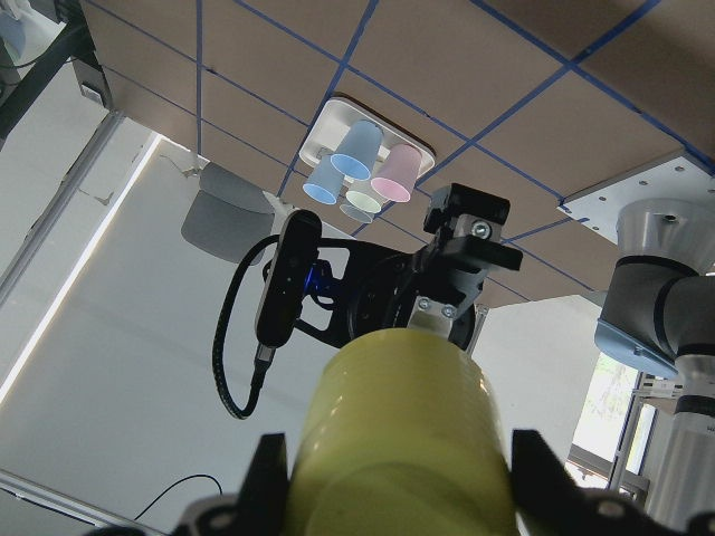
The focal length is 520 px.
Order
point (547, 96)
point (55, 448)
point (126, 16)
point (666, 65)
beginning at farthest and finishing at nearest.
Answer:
point (55, 448) → point (126, 16) → point (547, 96) → point (666, 65)

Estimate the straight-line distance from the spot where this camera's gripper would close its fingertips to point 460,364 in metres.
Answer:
0.039

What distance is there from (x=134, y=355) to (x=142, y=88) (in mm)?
1550

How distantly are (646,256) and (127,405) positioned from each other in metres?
2.253

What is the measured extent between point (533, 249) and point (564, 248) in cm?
7.5

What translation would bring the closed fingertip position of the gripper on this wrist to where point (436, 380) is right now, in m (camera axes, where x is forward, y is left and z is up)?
(0.003, -0.012, 0.023)

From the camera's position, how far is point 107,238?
2.372 metres

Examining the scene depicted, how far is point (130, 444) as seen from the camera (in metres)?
2.335

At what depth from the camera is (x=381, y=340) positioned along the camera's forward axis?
186mm

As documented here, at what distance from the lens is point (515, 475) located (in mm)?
141

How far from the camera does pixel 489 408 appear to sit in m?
0.171

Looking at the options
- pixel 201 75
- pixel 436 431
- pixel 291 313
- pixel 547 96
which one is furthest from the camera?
pixel 201 75

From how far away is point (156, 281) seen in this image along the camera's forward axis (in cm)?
241.6

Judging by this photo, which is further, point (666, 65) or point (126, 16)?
point (126, 16)

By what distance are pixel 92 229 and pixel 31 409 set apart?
0.826 meters

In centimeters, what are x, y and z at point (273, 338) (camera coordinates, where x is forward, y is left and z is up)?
(36.8, 6.1, -4.9)

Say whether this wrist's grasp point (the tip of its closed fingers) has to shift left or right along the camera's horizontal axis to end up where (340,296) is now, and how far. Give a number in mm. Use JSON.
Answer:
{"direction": "left", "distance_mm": 26}

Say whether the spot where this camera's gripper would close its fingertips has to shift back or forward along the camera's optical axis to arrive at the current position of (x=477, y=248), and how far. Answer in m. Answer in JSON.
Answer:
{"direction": "forward", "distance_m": 0.061}

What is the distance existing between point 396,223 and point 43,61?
0.840m

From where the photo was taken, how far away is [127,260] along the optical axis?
2391 mm

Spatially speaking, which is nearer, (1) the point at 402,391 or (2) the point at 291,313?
(1) the point at 402,391

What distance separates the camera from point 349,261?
38.7 cm

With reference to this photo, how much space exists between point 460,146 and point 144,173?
77.54 inches

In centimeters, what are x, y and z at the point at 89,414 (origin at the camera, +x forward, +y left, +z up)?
(230.3, 119.7, -64.5)

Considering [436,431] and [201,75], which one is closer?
[436,431]

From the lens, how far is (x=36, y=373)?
2.262 m

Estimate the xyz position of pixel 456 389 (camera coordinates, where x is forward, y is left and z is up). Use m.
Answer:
(0.164, -0.031, -0.038)
